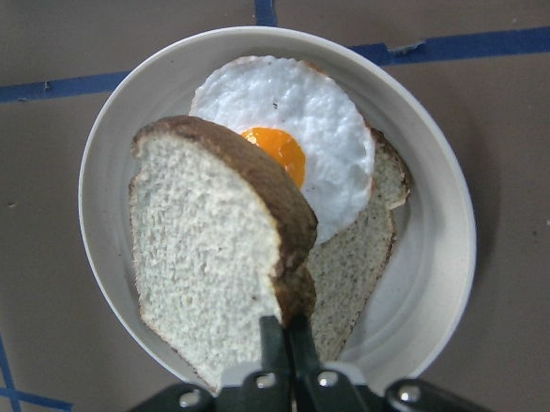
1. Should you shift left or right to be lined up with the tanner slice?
right
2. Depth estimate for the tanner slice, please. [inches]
8.0 inches
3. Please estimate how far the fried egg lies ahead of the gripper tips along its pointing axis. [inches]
1.5 inches
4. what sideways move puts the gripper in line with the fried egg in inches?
0.3 inches right
